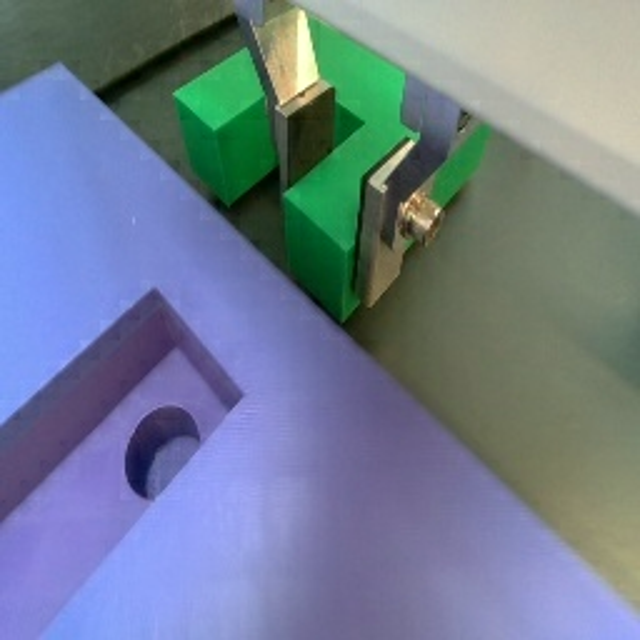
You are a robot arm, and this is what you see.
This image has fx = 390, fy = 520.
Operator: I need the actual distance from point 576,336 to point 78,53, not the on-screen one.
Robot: 27 cm
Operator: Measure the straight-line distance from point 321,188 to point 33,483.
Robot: 11 cm
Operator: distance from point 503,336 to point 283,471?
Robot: 11 cm
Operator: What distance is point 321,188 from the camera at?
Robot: 15 cm
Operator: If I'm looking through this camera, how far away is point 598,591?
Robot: 7 cm
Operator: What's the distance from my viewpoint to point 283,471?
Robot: 8 cm
